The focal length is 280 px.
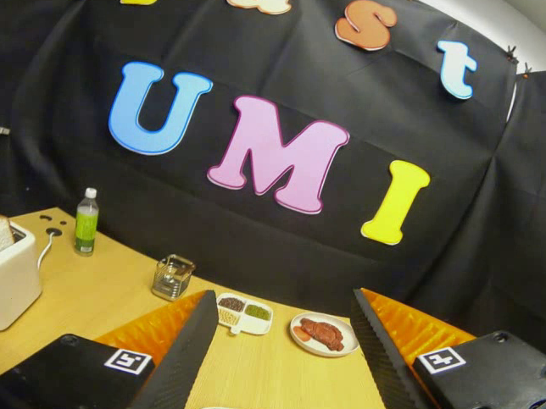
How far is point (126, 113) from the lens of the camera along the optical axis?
749mm

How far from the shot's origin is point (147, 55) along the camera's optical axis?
0.706 m

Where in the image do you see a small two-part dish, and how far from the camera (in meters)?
(244, 313), 0.653 meters

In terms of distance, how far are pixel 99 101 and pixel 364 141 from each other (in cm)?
87.2

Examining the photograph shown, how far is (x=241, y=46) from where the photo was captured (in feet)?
2.291

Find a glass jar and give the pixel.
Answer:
(173, 277)

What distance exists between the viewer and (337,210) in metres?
0.798

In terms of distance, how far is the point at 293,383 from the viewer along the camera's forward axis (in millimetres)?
452

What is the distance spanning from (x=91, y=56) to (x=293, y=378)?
4.106 feet

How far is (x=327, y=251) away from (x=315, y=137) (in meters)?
0.389

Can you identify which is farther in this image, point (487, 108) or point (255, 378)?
point (487, 108)

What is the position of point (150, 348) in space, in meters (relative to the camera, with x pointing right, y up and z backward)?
(-0.046, -0.062, -0.083)

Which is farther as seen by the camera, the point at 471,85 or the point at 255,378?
the point at 471,85

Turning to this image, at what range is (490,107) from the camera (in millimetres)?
703

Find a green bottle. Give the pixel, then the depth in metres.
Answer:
(86, 222), 0.626 metres

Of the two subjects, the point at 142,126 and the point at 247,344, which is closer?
the point at 247,344

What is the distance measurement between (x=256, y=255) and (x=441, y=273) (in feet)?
2.070

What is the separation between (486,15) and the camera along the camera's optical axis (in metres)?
0.634

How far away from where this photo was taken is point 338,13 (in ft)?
2.183

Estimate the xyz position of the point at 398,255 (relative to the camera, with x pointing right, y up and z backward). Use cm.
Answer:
(40.1, -19.8, -82.8)
